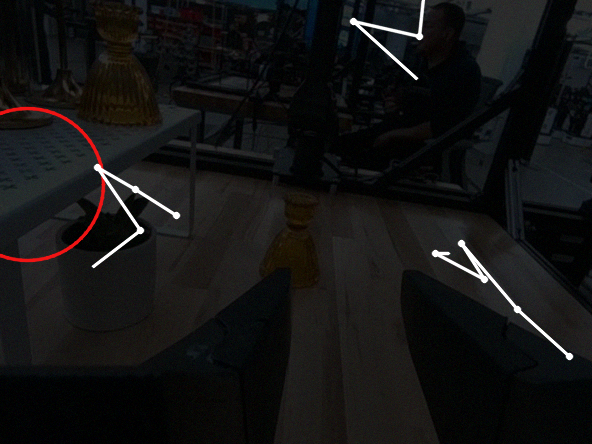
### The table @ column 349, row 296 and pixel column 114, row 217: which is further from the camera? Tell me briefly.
The table @ column 349, row 296 is the farther one.

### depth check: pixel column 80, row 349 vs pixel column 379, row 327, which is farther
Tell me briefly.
Pixel column 379, row 327.

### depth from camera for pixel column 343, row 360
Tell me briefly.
13.5 inches.

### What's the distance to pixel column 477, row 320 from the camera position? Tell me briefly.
I'd say 2.9 inches.

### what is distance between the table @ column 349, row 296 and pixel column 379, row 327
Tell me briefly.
They're about 2.2 inches apart.

